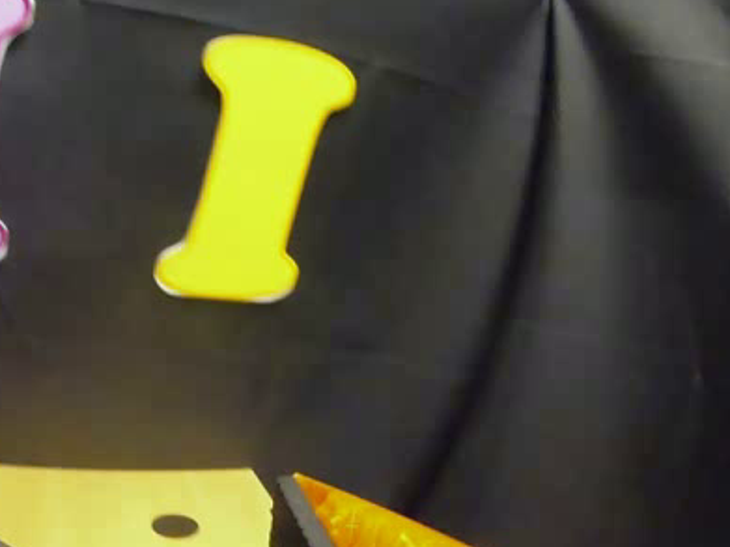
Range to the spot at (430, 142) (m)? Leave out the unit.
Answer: 0.700
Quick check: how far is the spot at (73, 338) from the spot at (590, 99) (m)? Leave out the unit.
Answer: 0.691
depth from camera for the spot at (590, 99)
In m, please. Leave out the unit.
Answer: 0.697
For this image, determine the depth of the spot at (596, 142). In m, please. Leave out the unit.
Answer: 0.693
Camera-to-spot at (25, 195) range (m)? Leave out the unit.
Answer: 0.484
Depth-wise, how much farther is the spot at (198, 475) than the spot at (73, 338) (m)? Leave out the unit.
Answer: 0.156
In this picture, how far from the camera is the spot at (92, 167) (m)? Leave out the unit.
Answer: 0.510
